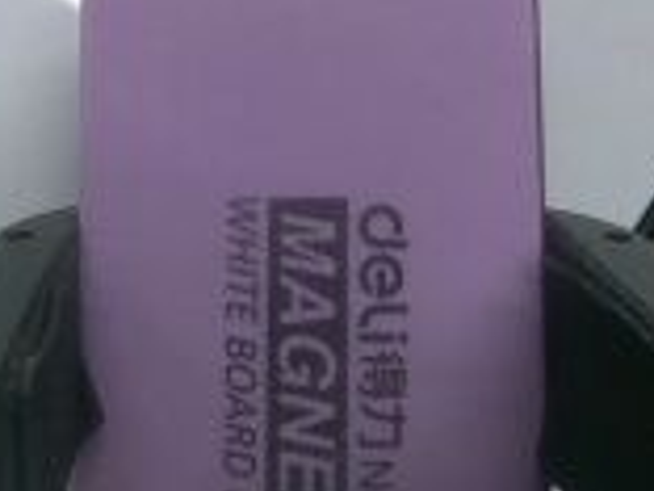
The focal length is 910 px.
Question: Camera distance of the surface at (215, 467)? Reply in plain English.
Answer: The surface at (215, 467) sits 9.2 centimeters from the camera.

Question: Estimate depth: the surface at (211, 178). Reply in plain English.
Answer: From the lens, the surface at (211, 178) is about 9.0 centimeters away.

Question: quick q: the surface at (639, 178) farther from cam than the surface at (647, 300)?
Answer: Yes

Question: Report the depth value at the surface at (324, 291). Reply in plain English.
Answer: The estimated depth of the surface at (324, 291) from the camera is 9.2 centimeters.

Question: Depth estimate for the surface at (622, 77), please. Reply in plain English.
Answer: The depth of the surface at (622, 77) is 13.3 centimeters.

